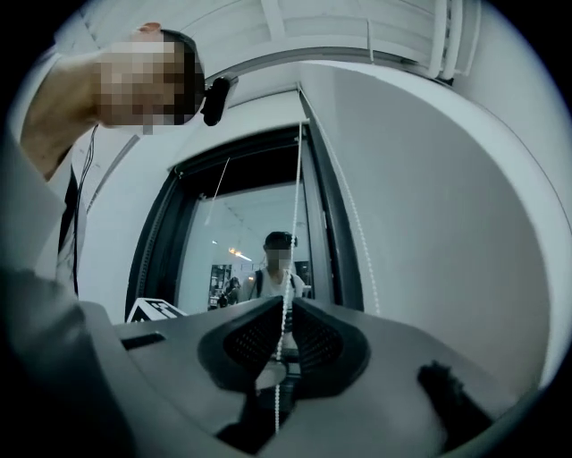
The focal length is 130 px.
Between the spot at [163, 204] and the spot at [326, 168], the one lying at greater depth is the spot at [163, 204].
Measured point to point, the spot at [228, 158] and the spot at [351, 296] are 63.6 centimeters apart.
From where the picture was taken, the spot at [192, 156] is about 53.4 centimeters away.
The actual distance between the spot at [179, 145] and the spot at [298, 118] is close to 71.0 centimeters.
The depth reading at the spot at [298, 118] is 48.8 centimeters.
